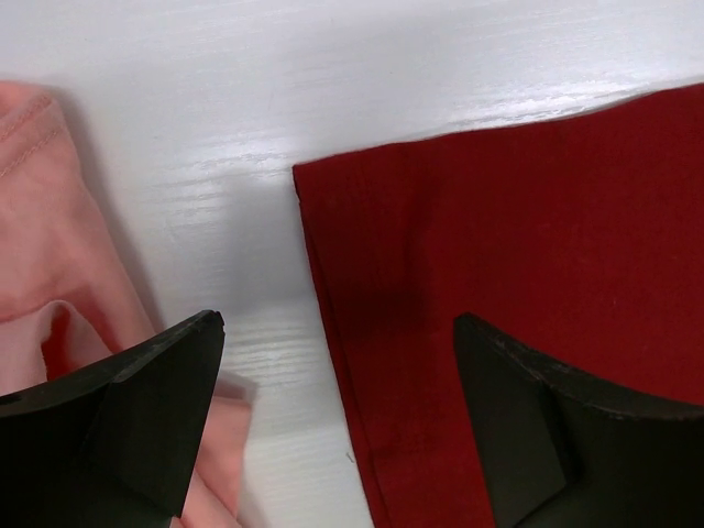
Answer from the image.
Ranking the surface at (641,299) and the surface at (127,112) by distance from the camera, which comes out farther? the surface at (641,299)
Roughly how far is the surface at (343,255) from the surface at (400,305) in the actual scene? 31 mm
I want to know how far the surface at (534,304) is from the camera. 175 mm
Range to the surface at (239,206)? 159 mm
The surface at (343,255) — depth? 165 mm
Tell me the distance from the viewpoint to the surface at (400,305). 173 mm
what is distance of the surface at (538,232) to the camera 167 mm
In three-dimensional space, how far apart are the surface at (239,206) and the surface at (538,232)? 115 mm
